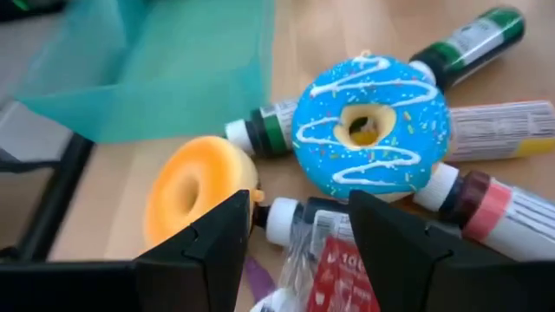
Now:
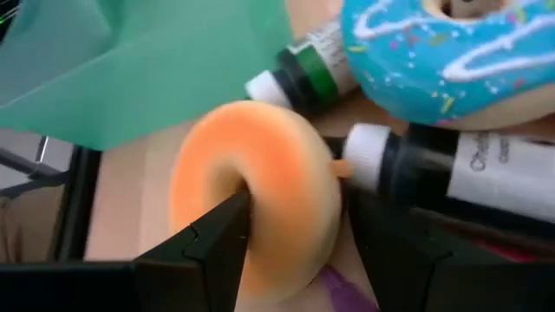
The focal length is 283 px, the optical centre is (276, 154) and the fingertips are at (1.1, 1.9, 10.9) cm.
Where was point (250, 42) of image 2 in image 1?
[235, 98]
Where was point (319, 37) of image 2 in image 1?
[282, 111]
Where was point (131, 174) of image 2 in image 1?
[118, 168]
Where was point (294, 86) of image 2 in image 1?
[257, 136]
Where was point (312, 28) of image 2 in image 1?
[282, 97]
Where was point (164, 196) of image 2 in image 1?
[142, 191]
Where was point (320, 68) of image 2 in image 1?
[277, 131]
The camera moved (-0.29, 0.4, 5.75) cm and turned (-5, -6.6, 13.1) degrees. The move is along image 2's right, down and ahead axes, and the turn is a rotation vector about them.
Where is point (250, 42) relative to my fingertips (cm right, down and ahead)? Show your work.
Match in image 1: (235, 98)
Lens distortion: small
Without the rotation = (235, 98) rotated by (5, 6.6, -13.1) degrees = (253, 80)
Parallax in y = 80 − 42 = 38 px
Pixels from centre = 80 − 154 = -74 px
Depth = (focal length × move down − pixels from centre × move ahead) ÷ parallax = (283 × 0.4 − (-74) × 5.75) ÷ 38 = (113.2 − (-425.5)) ÷ 38 = 538.7 ÷ 38 = 14.2 cm
Right of the camera = (x − centre x) × depth ÷ focal length = (250 − 276) × 14.2 ÷ 283 = -1.3 cm
Down from the camera = (y − centre y) × depth ÷ focal length = (42 − 154) × 14.2 ÷ 283 = -5.6 cm
From the fingertips = (right, down, depth) − fingertips = (-1.3, -5.6, 14.2) − (1.1, 1.9, 10.9) = (-2.4, -7.5, 3.3) cm
Would the fingertips close on that exact spot? no
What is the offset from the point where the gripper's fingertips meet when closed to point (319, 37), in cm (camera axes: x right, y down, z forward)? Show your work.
Match in image 1: (282, 111)
Lens distortion: small
Without the rotation = (282, 111) rotated by (5, 6.6, -13.1) degrees = (302, 81)
Parallax in y = 81 − 37 = 44 px
Pixels from centre = 81 − 154 = -73 px
Depth = (focal length × move down − pixels from centre × move ahead) ÷ parallax = (283 × 0.4 − (-73) × 5.75) ÷ 44 = (113.2 − (-419.75)) ÷ 44 = 532.95 ÷ 44 = 12.1 cm
Right of the camera = (x − centre x) × depth ÷ focal length = (319 − 276) × 12.1 ÷ 283 = 1.8 cm
Down from the camera = (y − centre y) × depth ÷ focal length = (37 − 154) × 12.1 ÷ 283 = -5.0 cm
From the fingertips = (right, down, depth) − fingertips = (1.8, -5.0, 12.1) − (1.1, 1.9, 10.9) = (0.7, -6.9, 1.2) cm
Would the fingertips close on that exact spot? no
